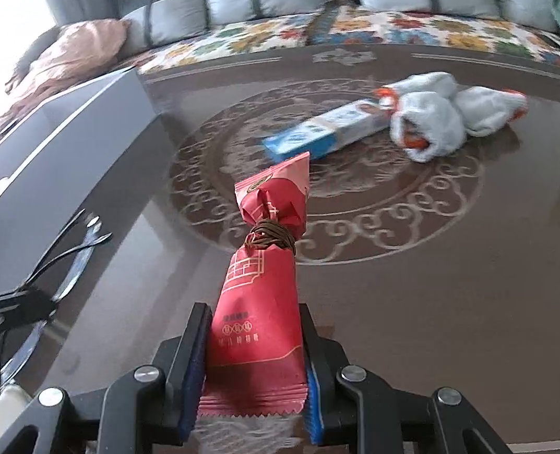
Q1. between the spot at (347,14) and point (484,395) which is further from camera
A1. the spot at (347,14)

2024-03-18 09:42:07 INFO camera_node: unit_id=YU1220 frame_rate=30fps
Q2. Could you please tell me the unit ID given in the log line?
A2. The unit ID is YU1220.

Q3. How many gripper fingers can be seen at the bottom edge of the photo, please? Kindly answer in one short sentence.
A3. There are two gripper fingers at the bottom edge.

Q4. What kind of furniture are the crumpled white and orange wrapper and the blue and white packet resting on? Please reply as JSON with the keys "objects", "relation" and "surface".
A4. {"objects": ["crumpled white and orange wrapper", "blue and white packet"], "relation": "on", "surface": "table"}

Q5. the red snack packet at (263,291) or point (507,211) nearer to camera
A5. the red snack packet at (263,291)

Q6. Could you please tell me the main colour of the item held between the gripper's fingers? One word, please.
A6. Red

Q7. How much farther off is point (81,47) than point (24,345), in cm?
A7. around 89.9 cm

